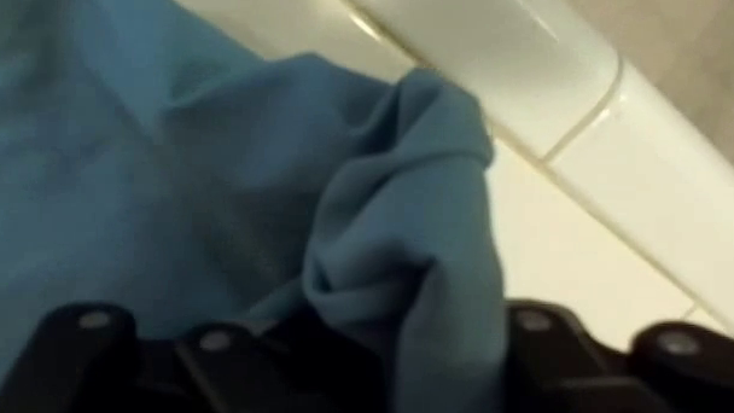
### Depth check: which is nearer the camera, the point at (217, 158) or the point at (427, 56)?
the point at (217, 158)

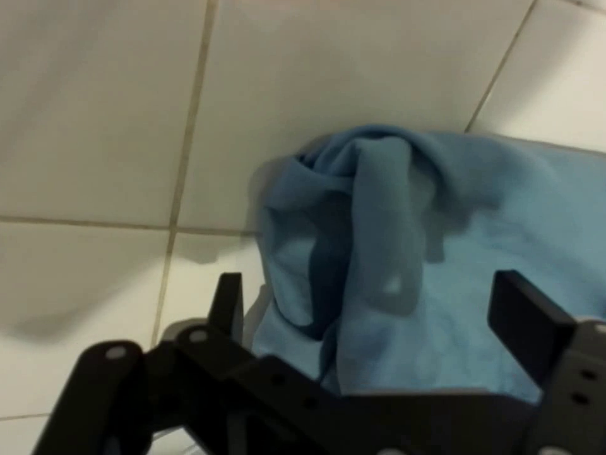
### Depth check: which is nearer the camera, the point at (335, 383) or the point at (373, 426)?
the point at (373, 426)

